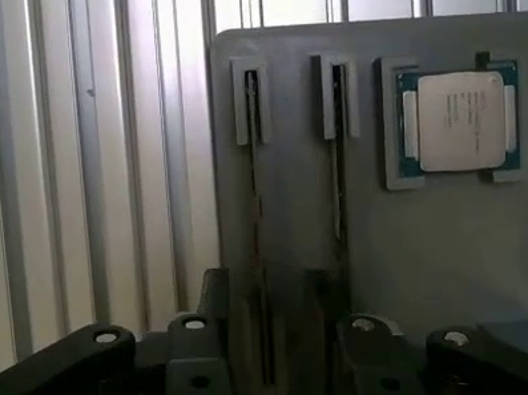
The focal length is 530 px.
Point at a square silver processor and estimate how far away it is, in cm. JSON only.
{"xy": [460, 112], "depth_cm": 22.3}
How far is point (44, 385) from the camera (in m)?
0.082
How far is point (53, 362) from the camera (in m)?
0.089
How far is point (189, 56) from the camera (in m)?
0.241
